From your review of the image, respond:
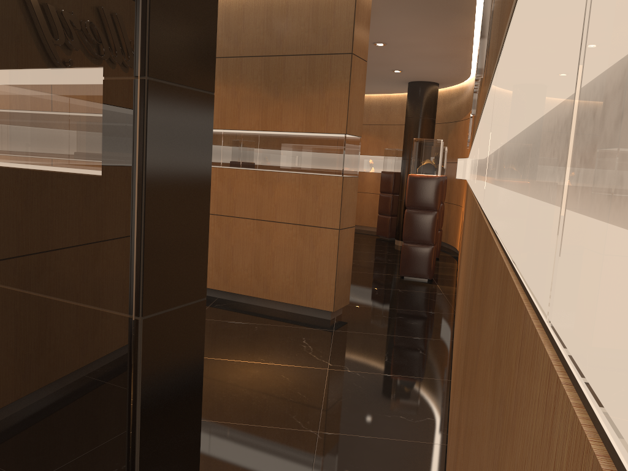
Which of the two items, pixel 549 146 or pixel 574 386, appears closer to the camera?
pixel 574 386

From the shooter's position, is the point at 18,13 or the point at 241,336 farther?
the point at 241,336

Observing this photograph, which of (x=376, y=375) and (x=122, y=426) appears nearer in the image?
(x=122, y=426)

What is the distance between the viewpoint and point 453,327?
5.53 meters

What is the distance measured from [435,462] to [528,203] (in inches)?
108

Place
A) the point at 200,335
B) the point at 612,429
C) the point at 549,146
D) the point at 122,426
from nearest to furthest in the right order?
the point at 612,429, the point at 549,146, the point at 122,426, the point at 200,335

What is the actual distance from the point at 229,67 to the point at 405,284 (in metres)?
3.67

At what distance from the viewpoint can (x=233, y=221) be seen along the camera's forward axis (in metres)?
5.84

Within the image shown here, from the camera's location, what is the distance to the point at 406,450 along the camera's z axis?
3.03 meters

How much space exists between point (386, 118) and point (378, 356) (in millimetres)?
9416

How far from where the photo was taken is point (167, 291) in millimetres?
2146

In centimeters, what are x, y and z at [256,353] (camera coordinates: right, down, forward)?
(-47, 96, 440)

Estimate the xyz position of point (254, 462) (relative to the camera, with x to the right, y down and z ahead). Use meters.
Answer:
(-0.31, 1.17, 2.81)

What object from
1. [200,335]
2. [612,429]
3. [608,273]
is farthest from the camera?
[200,335]

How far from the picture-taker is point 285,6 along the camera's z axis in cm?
535

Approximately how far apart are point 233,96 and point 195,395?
3959mm

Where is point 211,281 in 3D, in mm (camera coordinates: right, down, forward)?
(-1142, 515, 6044)

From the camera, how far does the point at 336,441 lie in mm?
3085

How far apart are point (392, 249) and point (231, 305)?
5.35m

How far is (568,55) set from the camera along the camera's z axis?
376 millimetres

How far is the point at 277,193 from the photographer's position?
5.58 metres

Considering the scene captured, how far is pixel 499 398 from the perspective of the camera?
0.55 m

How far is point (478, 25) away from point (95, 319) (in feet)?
20.5
